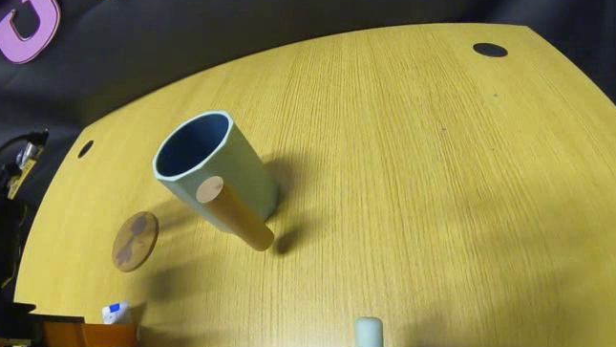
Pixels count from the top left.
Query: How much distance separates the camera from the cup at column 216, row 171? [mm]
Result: 224 millimetres
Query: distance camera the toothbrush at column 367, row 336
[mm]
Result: 117 millimetres
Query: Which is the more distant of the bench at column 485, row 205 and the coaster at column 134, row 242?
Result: The coaster
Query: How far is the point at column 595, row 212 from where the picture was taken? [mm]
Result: 185 millimetres
